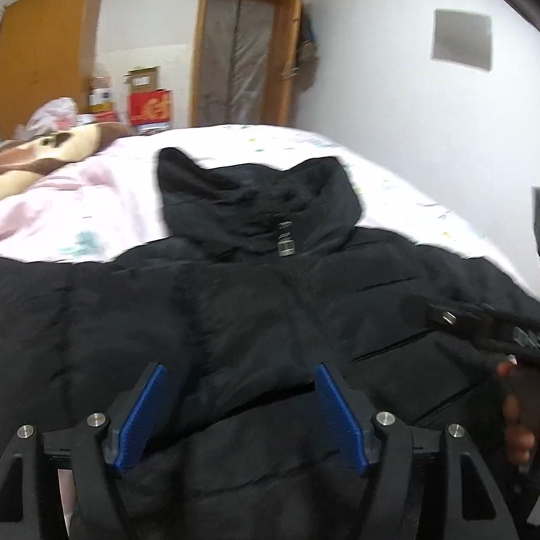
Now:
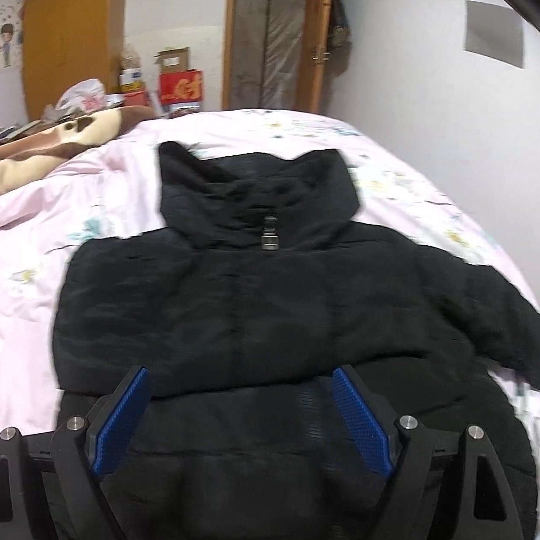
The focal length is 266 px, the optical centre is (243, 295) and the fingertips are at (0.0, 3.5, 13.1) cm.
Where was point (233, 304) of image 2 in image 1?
[260, 308]
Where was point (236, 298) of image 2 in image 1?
[263, 302]
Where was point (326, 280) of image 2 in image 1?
[351, 280]
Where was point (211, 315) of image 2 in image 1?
[235, 320]
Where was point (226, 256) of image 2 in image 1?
[246, 261]
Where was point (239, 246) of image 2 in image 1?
[256, 252]
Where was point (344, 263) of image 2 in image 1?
[360, 263]
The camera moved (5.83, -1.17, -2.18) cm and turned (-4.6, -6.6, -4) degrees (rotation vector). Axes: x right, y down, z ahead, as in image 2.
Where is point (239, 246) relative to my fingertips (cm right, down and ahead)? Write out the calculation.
In image 1: (256, 252)
Lens distortion: small
Corrected for the turn = (256, 252) rotated by (4.6, 6.6, 4) degrees = (291, 231)
Shift in x = 291 − 239 = 52 px
Pixels from centre = 291 − 243 = 48 px
Depth = (focal length × move right − pixels from centre × move ahead) ÷ shift = (266 × 5.83 − 48 × (-2.18)) ÷ 52 = (1550.78 − (-104.64)) ÷ 52 = 1655.42 ÷ 52 = 31.8 cm
Right of the camera = (x − centre x) × depth ÷ focal length = (239 − 243) × 31.8 ÷ 266 = -0.5 cm
Down from the camera = (y − centre y) × depth ÷ focal length = (246 − 295) × 31.8 ÷ 266 = -5.9 cm
Offset = (right, down, depth) − fingertips = (-0.5, -5.9, 31.8) − (0.0, 3.5, 13.1) = (-0.5, -9.4, 18.7) cm
Between the fingers? no
